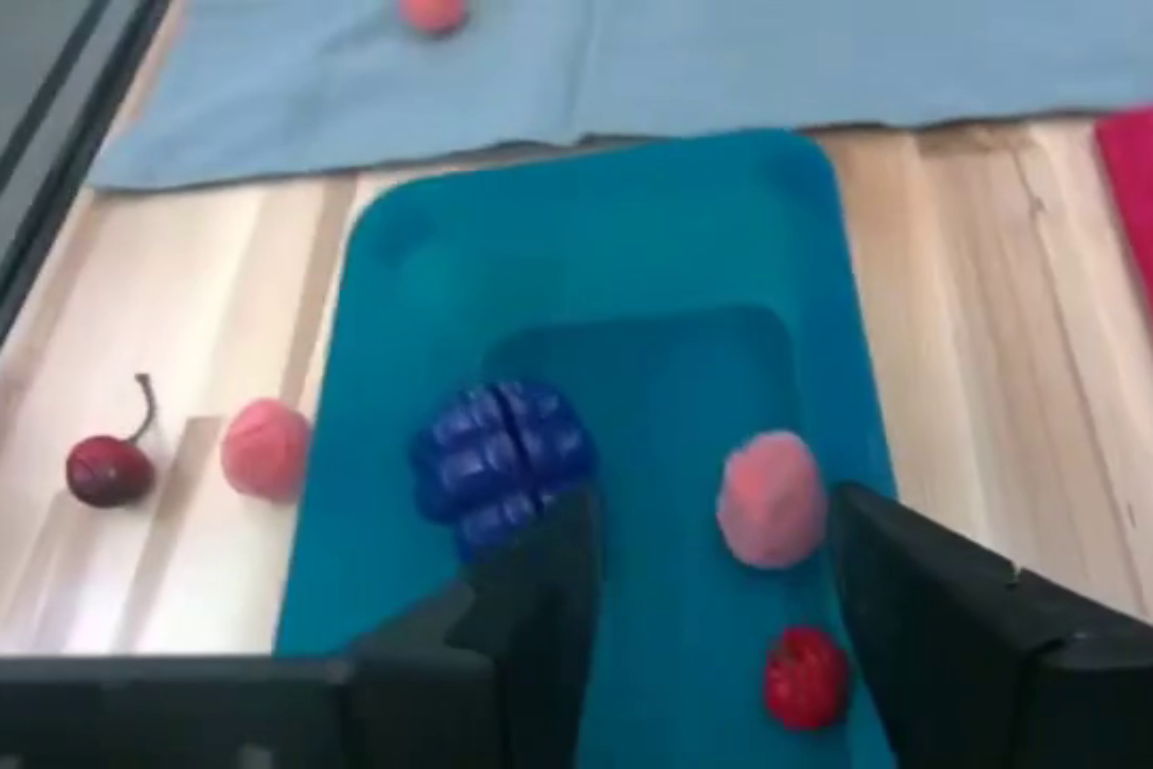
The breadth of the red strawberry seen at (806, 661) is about 2.0 cm.
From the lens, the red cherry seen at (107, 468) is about 22.4 cm away.
